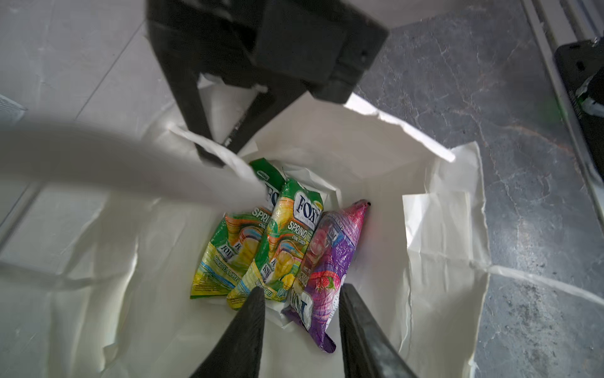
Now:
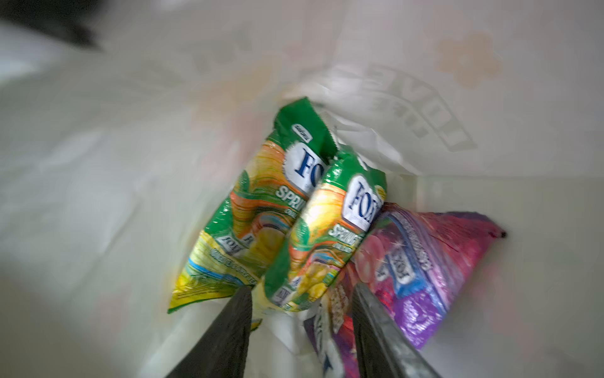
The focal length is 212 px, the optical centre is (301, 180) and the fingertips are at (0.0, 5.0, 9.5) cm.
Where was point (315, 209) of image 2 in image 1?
[277, 212]
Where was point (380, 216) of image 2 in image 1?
[321, 219]
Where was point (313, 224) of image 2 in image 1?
[278, 220]
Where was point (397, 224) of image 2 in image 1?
[330, 217]
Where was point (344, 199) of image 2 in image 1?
[293, 205]
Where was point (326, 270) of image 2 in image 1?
[291, 260]
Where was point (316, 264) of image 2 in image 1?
[284, 252]
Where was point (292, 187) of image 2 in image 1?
[261, 208]
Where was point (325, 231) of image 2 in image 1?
[285, 225]
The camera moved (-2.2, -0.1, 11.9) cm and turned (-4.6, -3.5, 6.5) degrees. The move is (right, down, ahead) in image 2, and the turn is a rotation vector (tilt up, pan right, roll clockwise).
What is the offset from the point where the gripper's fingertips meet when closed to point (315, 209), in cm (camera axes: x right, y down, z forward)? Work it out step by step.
Same point in image 1: (277, 212)
Lens distortion: small
Corrected for the turn = (277, 212) rotated by (4.6, 3.5, -6.5) degrees = (293, 196)
Shift in x = 293 - 315 = -22 px
Pixels from centre = 293 - 301 = -8 px
Depth = (focal length × move right - pixels from centre × move ahead) / shift = (212 × (-2.2) - (-8) × 11.9) / (-22) = (-466.4 - (-95.2)) / (-22) = -371.2 / (-22) = 16.9 cm
Right of the camera = (x - centre x) × depth / focal length = (315 - 301) × 16.9 / 212 = 1.1 cm
Down from the camera = (y - centre y) × depth / focal length = (209 - 180) × 16.9 / 212 = 2.3 cm
Offset = (right, down, depth) - fingertips = (1.1, 2.3, 16.9) - (0.0, 5.0, 9.5) = (1.1, -2.7, 7.4) cm
If I closed now, would that point be between the fingertips? no
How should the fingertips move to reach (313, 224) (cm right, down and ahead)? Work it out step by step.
Same point in image 1: (278, 220)
Lens distortion: small
Corrected for the turn = (278, 220) rotated by (4.6, 3.5, -6.5) degrees = (295, 204)
Shift in y = 204 - 224 = -20 px
Pixels from centre = 204 - 180 = 24 px
Depth = (focal length × move down - pixels from centre × move ahead) / shift = (212 × (-0.1) - 24 × 11.9) / (-20) = (-21.2 - 285.6) / (-20) = -306.8 / (-20) = 15.3 cm
Right of the camera ≈ 0.9 cm
Down from the camera ≈ 3.0 cm
Offset = (right, down, depth) - fingertips = (0.9, 3.0, 15.3) - (0.0, 5.0, 9.5) = (0.9, -2.0, 5.8) cm
If I closed now, would that point be between the fingertips? no
